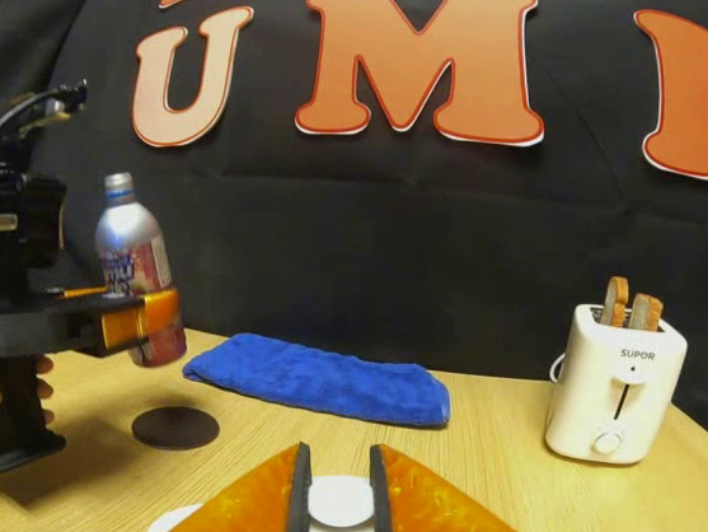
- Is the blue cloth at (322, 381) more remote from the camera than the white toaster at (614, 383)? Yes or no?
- yes
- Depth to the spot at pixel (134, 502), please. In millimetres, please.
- 232 millimetres
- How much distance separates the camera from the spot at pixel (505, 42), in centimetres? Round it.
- 45 centimetres
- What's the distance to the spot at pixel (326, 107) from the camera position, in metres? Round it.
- 0.56 metres
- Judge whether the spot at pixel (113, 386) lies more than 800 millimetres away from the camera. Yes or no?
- no
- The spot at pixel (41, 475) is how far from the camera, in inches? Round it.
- 9 inches
